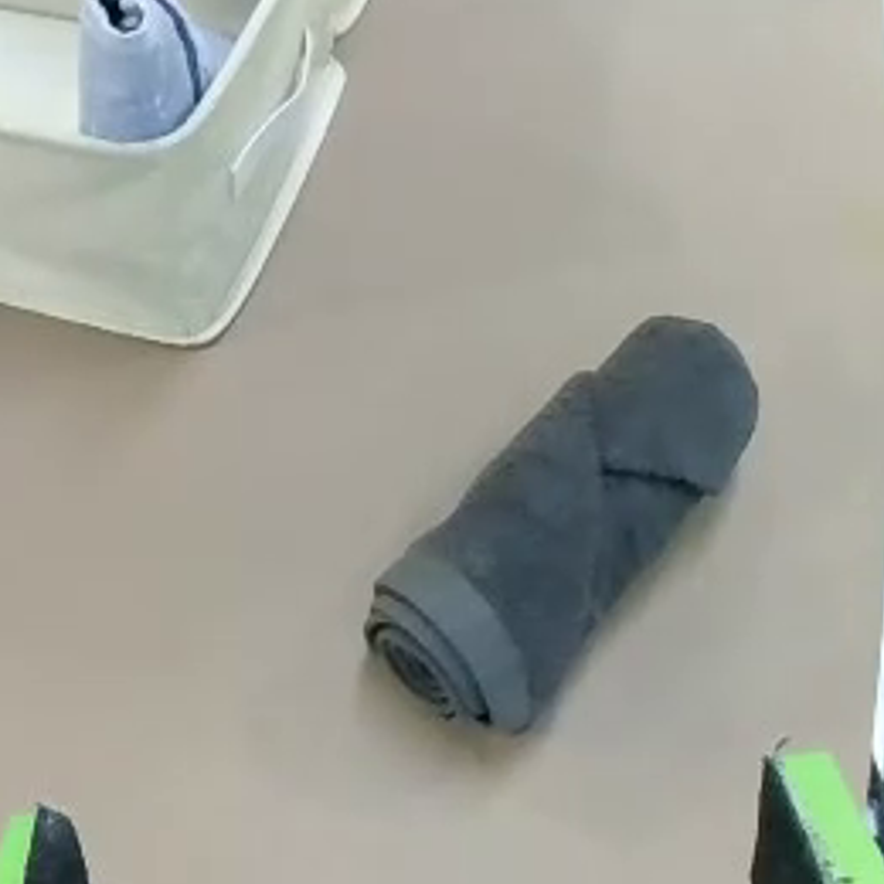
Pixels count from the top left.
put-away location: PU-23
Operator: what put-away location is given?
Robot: the put-away location is PU-23.
Operator: Can you estimate how wide the dark grey rolled towel at pixel (572, 528) actually is, in m? Number only.
Robot: 0.078
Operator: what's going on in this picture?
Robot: a dark grey rolled towel lies on a plain beige surface between green and black gripper tips, with a pale bin holding something light blue in the top left corner.
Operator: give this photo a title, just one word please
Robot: rolled
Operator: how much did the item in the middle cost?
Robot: can't tell from the photo
